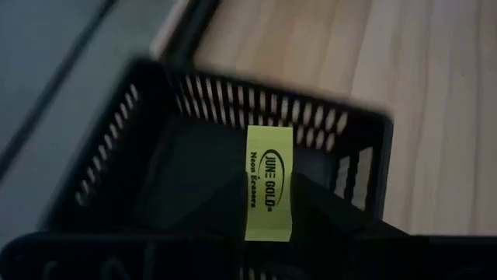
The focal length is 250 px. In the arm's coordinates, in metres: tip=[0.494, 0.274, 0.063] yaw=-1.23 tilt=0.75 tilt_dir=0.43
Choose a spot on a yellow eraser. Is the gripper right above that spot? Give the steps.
Yellow eraser: at (269, 183)
Where the gripper would land: (273, 186)
Offset right in the picture ≈ -0.001 m
Offset up in the picture ≈ -0.001 m
Picture right, in the arm's axes = (cos(yaw), sin(yaw)) = (cos(-1.23), sin(-1.23)) = (0.334, -0.942)
Picture up, in the arm's axes = (-sin(yaw), cos(yaw)) = (0.942, 0.334)
Move = offset right * picture right + offset up * picture up = -0.001 * (0.334, -0.942) + (-0.001) * (0.942, 0.334) = (-0.001, 0.001) m
New position = tip + move = (0.494, 0.274) + (-0.001, 0.001) = (0.493, 0.275) m
Distance to move = sqrt((-0.001)^2 + 0.001^2) = 0.001 m
Lined up (within 0.02 m)? 0.001 < 0.02, so yes
